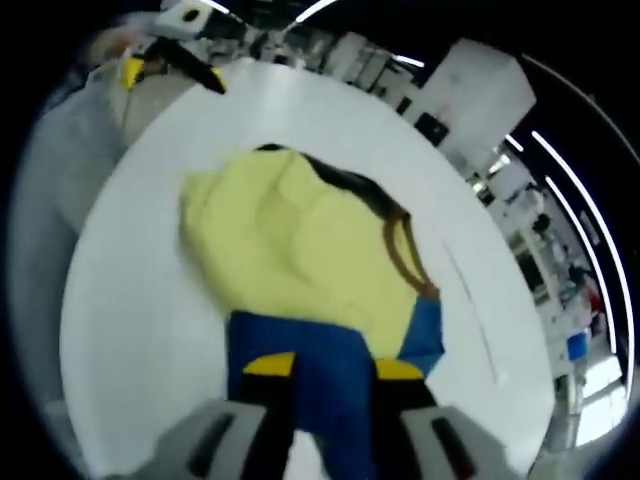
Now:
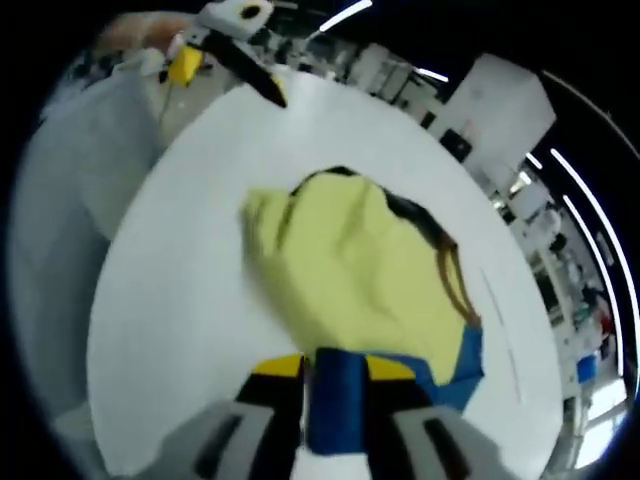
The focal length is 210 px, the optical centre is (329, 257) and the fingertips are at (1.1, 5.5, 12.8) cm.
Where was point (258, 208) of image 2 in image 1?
[187, 193]
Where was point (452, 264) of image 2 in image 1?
[403, 234]
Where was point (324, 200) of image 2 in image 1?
[245, 176]
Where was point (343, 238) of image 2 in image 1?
[263, 210]
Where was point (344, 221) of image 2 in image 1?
[265, 195]
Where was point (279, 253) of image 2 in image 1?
[199, 235]
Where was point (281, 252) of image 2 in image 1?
[200, 234]
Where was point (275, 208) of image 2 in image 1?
[201, 190]
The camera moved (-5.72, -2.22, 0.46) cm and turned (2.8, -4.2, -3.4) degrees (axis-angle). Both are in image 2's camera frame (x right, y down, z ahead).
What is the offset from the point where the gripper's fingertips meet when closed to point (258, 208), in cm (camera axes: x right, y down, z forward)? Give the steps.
Same point in image 1: (187, 193)
Lens distortion: too large to triangulate
Estimated depth: about 17.2 cm
Right of the camera: about -6.2 cm
Down from the camera: about -4.3 cm
From the fingertips = (right, down, depth) - fingertips = (-6.2, -4.3, 17.2) - (1.1, 5.5, 12.8) = (-7.3, -9.8, 4.4) cm
Between the fingers? no
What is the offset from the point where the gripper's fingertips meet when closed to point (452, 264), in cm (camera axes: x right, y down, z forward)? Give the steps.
Same point in image 1: (403, 234)
Lens distortion: too large to triangulate
Estimated depth: about 28.9 cm
Right of the camera: about 19.3 cm
Down from the camera: about 1.1 cm
From the fingertips = (right, down, depth) - fingertips = (19.3, 1.1, 28.9) - (1.1, 5.5, 12.8) = (18.2, -4.4, 16.1) cm
Between the fingers? no
